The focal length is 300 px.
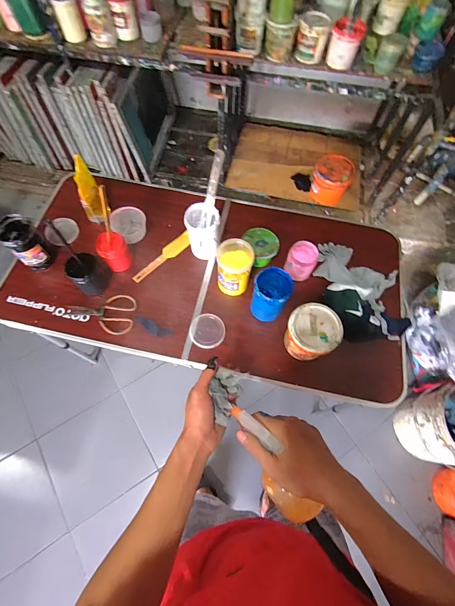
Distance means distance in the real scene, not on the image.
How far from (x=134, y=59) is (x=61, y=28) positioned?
0.303 meters

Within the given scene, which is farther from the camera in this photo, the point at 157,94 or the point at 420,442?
the point at 157,94

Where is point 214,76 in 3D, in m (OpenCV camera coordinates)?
(-0.052, -0.923, 1.208)

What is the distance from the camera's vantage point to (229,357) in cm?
81.7

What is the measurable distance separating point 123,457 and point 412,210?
2049 millimetres

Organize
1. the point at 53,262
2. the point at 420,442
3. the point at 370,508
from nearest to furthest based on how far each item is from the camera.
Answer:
the point at 370,508, the point at 53,262, the point at 420,442

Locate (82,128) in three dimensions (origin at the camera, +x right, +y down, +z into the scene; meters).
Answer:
(-0.766, -0.920, 1.564)

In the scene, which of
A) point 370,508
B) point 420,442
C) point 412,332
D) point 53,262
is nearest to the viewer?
point 370,508

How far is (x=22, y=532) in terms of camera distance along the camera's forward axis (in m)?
1.205

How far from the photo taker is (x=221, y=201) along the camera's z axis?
101.2 cm

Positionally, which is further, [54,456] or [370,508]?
[54,456]

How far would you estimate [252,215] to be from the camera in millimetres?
1014

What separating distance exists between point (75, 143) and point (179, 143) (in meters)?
0.657

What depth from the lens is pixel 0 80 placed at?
1.390 meters

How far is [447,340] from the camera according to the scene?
3.520 ft

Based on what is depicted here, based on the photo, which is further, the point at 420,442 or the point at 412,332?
the point at 412,332

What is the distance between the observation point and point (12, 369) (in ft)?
4.572

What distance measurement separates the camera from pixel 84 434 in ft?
4.426

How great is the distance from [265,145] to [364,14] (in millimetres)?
809

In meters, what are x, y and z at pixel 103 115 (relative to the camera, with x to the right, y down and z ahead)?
(-0.613, -0.931, 1.469)

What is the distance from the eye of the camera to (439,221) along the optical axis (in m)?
1.707

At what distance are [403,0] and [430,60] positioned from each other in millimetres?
320

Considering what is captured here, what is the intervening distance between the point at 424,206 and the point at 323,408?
52.57 inches
